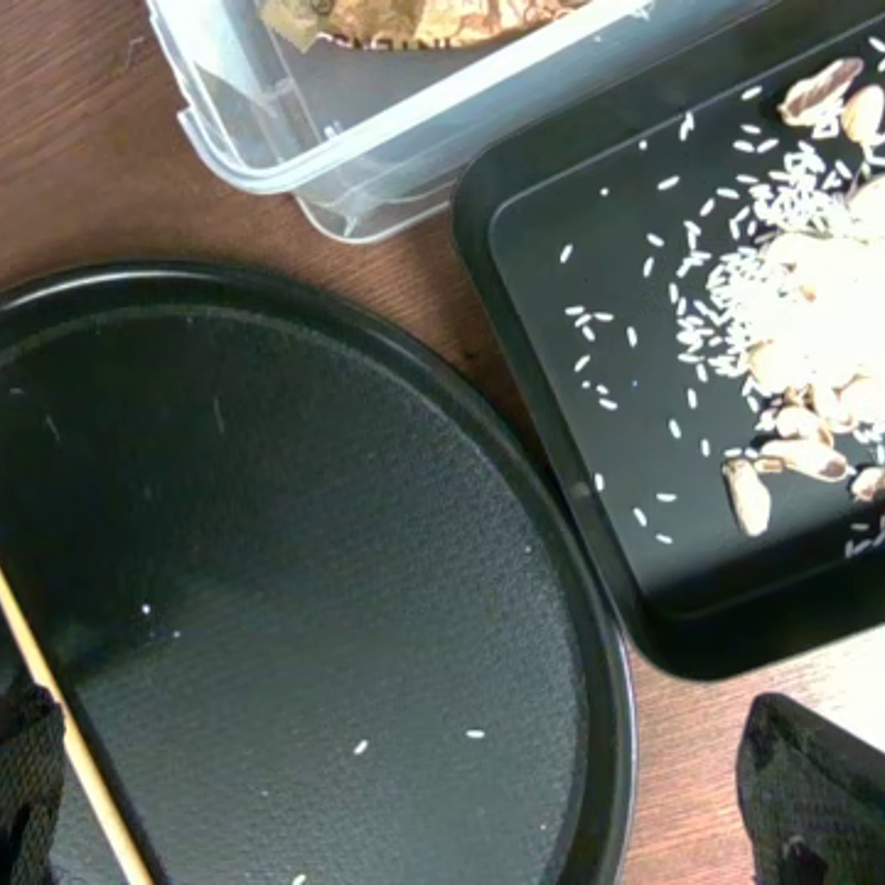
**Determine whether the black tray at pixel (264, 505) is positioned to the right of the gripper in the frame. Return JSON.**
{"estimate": false}

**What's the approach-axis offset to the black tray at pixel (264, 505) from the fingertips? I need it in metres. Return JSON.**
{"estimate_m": 0.20}

